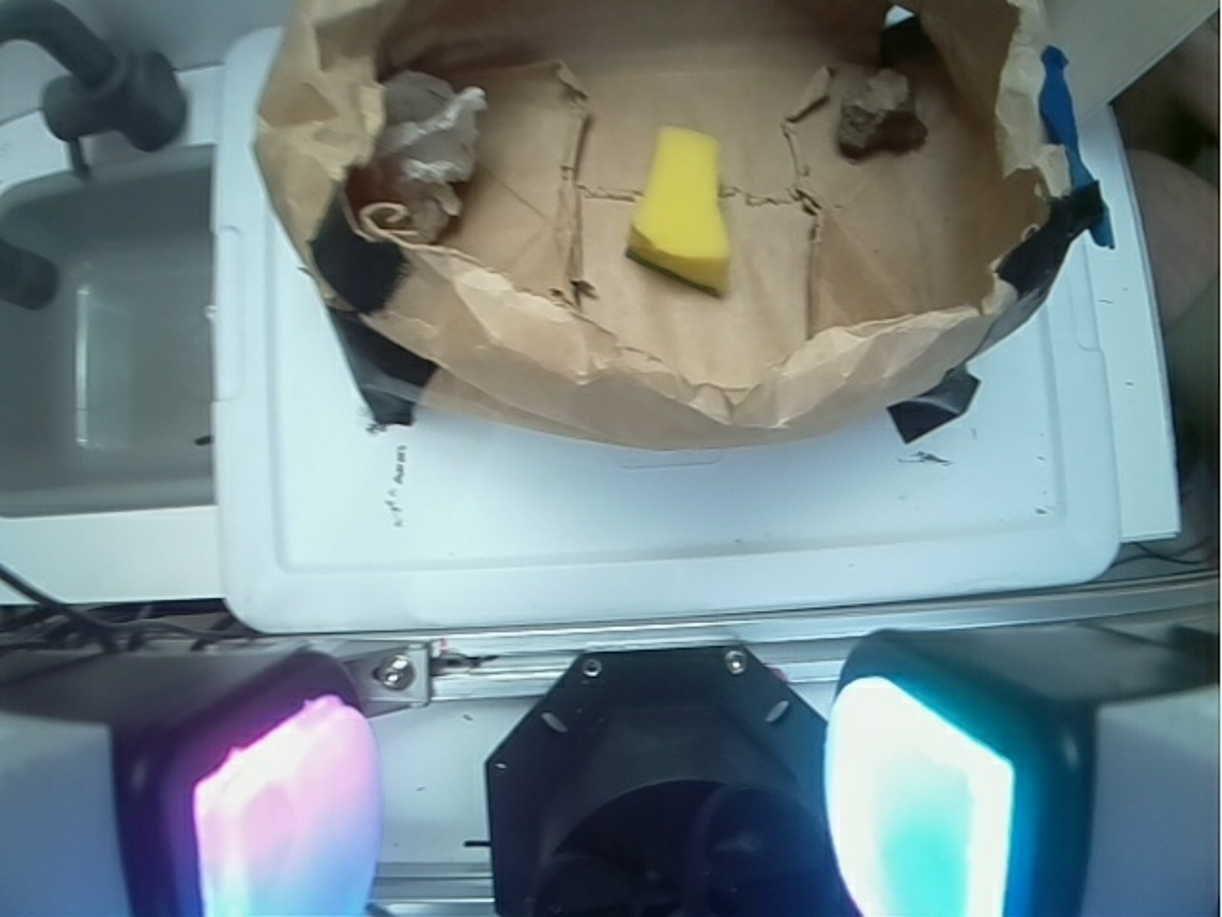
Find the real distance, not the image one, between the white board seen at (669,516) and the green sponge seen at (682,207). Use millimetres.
About 130 mm
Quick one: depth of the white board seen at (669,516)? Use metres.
About 0.277 m
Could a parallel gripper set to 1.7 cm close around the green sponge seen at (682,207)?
No
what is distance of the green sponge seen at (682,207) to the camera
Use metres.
About 0.256 m
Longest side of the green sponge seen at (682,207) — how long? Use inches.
About 2.4 in
